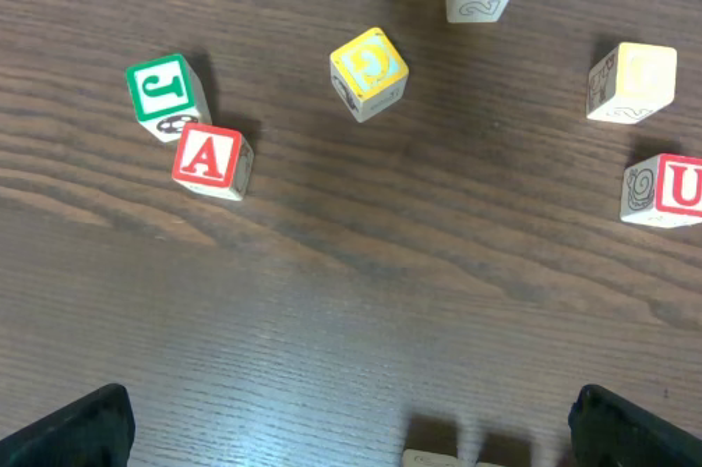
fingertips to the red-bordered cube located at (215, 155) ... 0.165 metres
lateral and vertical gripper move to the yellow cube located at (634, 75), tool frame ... right: 0.144 metres, up: 0.052 metres
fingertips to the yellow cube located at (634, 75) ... 0.230 metres
